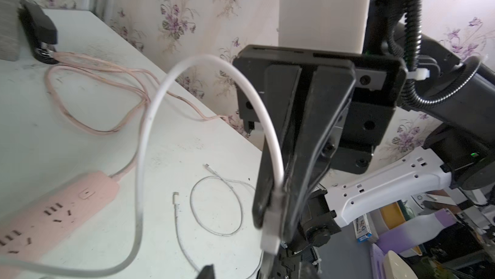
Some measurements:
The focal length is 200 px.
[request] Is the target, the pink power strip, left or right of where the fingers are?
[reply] Left
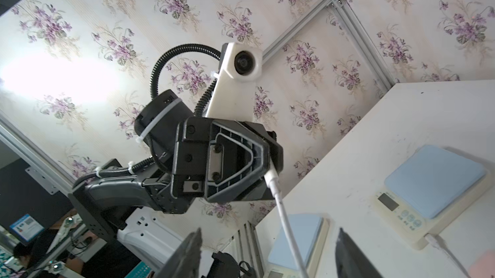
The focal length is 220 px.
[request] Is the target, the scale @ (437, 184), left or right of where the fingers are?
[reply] Right
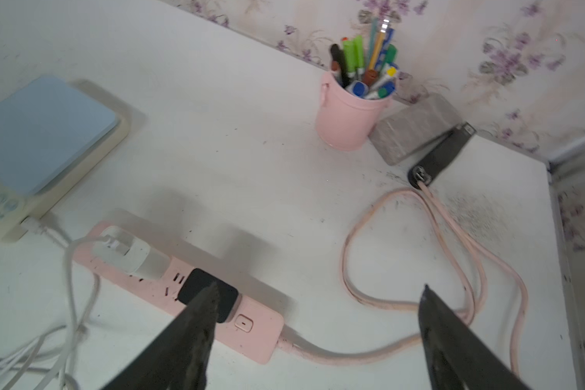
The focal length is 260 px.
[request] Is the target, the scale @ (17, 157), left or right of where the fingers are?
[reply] Left
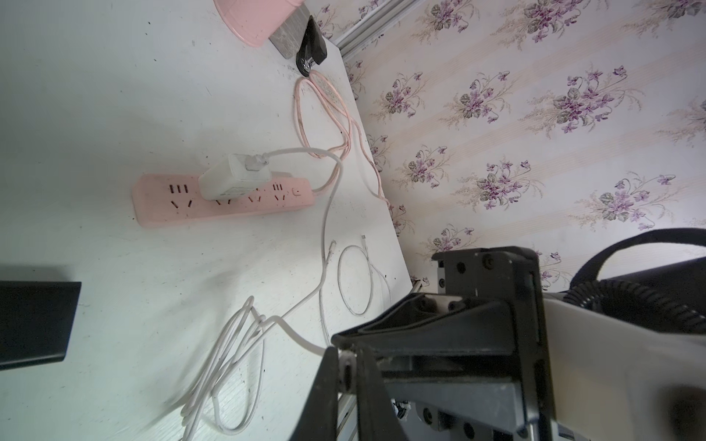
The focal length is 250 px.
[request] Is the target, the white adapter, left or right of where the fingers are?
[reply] Left
